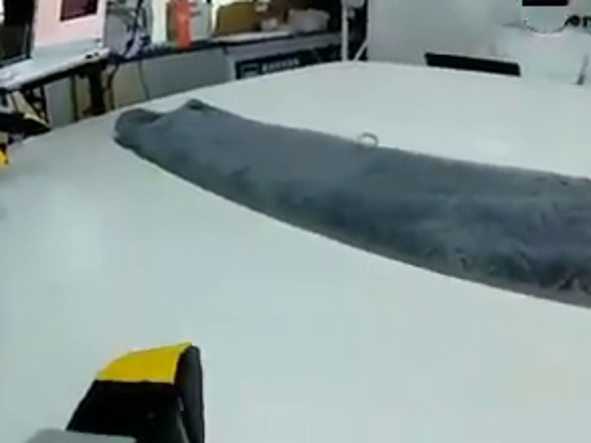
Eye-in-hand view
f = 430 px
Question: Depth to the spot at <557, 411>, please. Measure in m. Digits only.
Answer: 0.158

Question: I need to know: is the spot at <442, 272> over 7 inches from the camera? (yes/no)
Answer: yes

